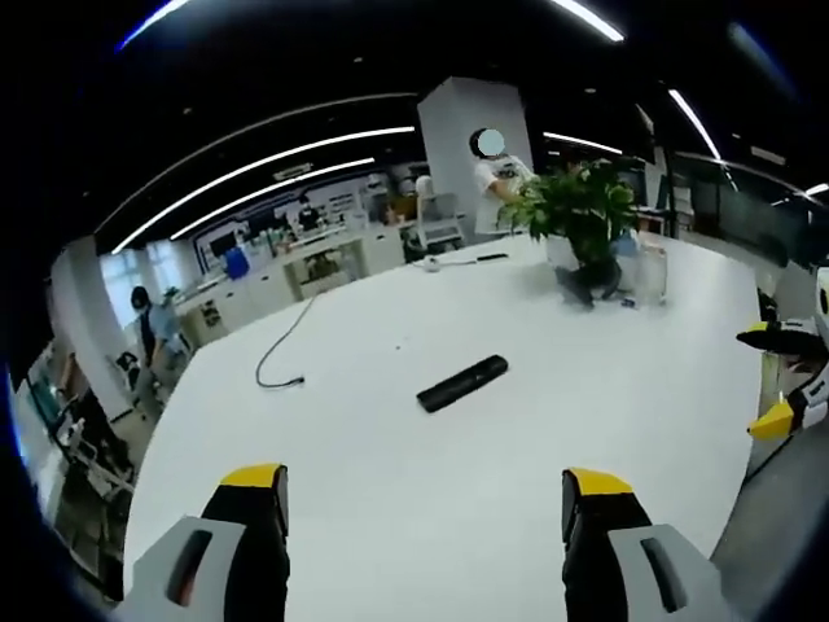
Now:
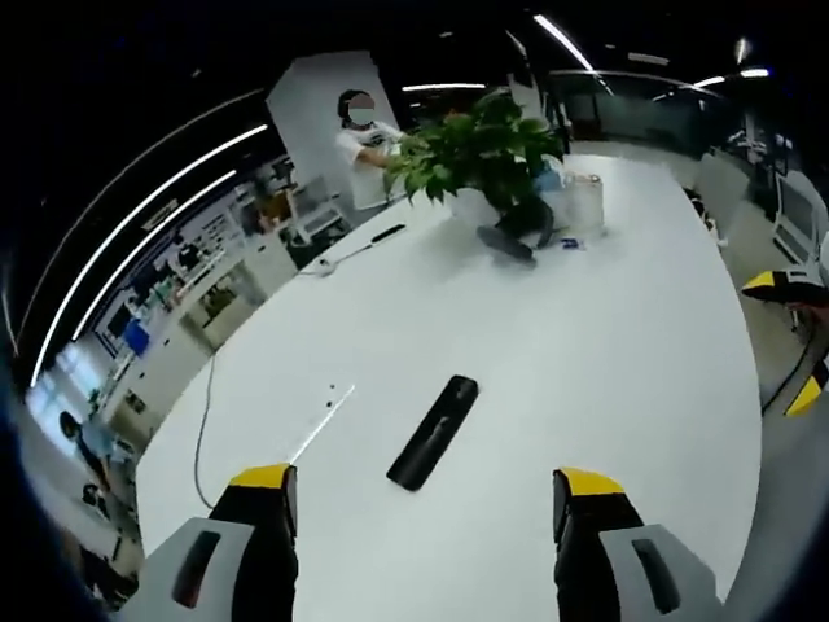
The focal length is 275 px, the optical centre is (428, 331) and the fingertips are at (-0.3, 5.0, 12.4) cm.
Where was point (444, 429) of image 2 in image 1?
[474, 383]
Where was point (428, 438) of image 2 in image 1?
[458, 384]
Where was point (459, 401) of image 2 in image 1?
[491, 370]
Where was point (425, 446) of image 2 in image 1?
[454, 388]
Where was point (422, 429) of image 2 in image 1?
[456, 378]
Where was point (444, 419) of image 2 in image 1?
[478, 377]
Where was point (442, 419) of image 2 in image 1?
[476, 376]
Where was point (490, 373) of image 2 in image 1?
[522, 364]
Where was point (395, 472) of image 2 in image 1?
[424, 396]
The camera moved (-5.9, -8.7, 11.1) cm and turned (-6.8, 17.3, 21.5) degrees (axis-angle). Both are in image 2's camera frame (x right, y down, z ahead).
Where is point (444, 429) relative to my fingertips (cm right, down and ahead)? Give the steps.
Match in image 1: (474, 383)
Lens distortion: small
With the camera's turn undone = (474, 383) rotated by (6.8, -17.3, -21.5) degrees = (402, 345)
Parallax in y = 345 - 429 = -84 px
Pixels from centre = 345 - 331 = 14 px
Depth = (focal length · move down - pixels from centre · move ahead) / parallax = (275 · (-8.7) - 14 · 11.1) / (-84) = (-2392.5 - 155.4) / (-84) = -2547.9 / (-84) = 30.3 cm
Right of the camera ≈ 1.9 cm
Down from the camera ≈ 11.2 cm
From the fingertips = (right, down, depth) - fingertips = (1.9, 11.2, 30.3) - (-0.3, 5.0, 12.4) = (2.2, 6.2, 17.9) cm
Would the fingertips close on that exact spot? no
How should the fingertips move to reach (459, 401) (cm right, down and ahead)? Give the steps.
Match in image 1: (491, 370)
Lens distortion: small
With the camera's turn undone = (491, 370) rotated by (6.8, -17.3, -21.5) degrees = (412, 327)
Parallax in y = 327 - 401 = -74 px
Pixels from centre = 327 - 331 = -4 px
Depth = (focal length · move down - pixels from centre · move ahead) / parallax = (275 · (-8.7) - (-4) · 11.1) / (-74) = (-2392.5 - (-44.4)) / (-74) = -2348.1 / (-74) = 31.7 cm
Right of the camera = (x - centre x) · depth / focal length = (459 - 428) · 31.7 / 275 = 3.6 cm
Down from the camera = (y - centre y) · depth / focal length = (401 - 331) · 31.7 / 275 = 8.1 cm
From the fingertips = (right, down, depth) - fingertips = (3.6, 8.1, 31.7) - (-0.3, 5.0, 12.4) = (3.9, 3.1, 19.3) cm
Would the fingertips close on that exact spot? no
